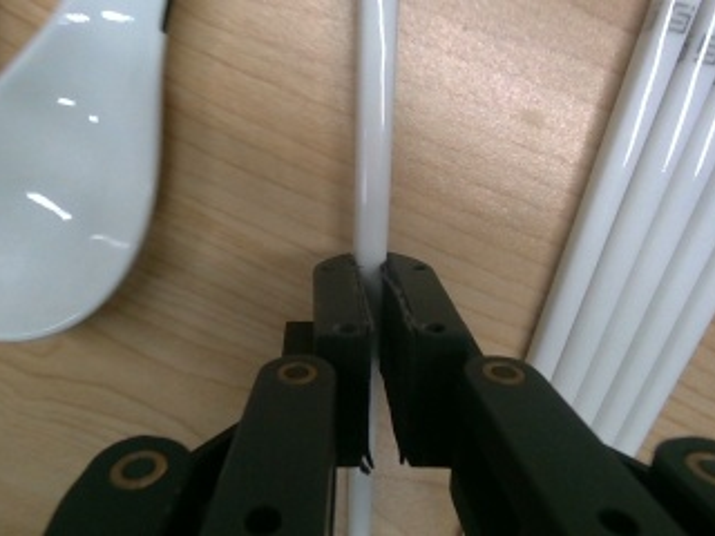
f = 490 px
depth from camera for the table at [244, 168]
(Unit: centimetres) No need to be exact. 11cm
Please tell me the depth of point [696, 211] as seen from the camera. (Unit: centimetres) No need to be exact. 11cm
What's the z-distance of point [675, 304] from the camera? (Unit: centimetres) No need to be exact. 11cm
Between point [666, 195] and point [378, 88], which is further from where the shot was taken? point [666, 195]
distance camera point [450, 30]
(Unit: centimetres) No need to be exact. 10cm
